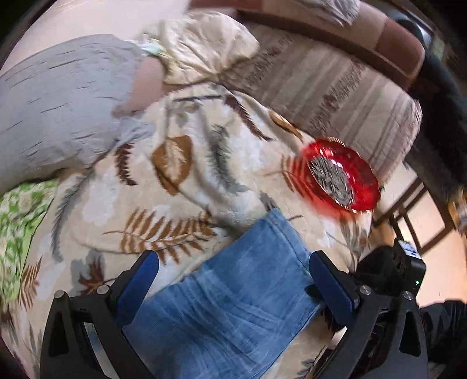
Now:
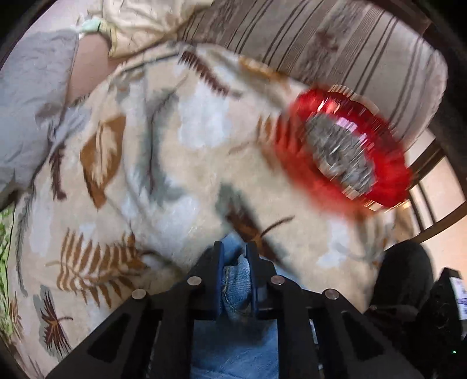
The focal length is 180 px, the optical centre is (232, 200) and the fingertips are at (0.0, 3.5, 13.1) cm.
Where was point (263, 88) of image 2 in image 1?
[284, 137]
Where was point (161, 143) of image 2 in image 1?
[228, 162]
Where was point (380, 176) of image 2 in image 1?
[358, 197]
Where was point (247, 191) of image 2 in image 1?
[275, 198]
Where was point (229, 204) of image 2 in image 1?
[266, 204]
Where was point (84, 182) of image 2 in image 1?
[156, 176]
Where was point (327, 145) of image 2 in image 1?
[324, 176]
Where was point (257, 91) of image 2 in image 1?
[281, 138]
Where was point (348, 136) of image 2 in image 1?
[337, 172]
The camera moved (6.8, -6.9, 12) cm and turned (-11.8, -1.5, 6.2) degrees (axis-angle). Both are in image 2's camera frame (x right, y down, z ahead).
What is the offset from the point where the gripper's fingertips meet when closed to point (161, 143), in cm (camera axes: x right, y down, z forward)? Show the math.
In image 1: (228, 162)
Lens distortion: too large to triangulate
Estimated depth ≈ 20.1 cm
Right of the camera ≈ -8.8 cm
Down from the camera ≈ -7.0 cm
Offset = (right, down, depth) − fingertips = (-8.8, -7.0, 20.1) − (0.0, 3.5, 13.1) = (-8.8, -10.5, 7.0) cm
Would closing now pinch that exact spot? no
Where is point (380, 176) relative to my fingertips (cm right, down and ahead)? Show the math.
In image 1: (358, 197)
Lens distortion: too large to triangulate
Estimated depth ≈ 20.9 cm
Right of the camera ≈ 23.1 cm
Down from the camera ≈ -3.8 cm
Offset = (right, down, depth) − fingertips = (23.1, -3.8, 20.9) − (0.0, 3.5, 13.1) = (23.1, -7.3, 7.8) cm
Would closing now pinch that exact spot? no
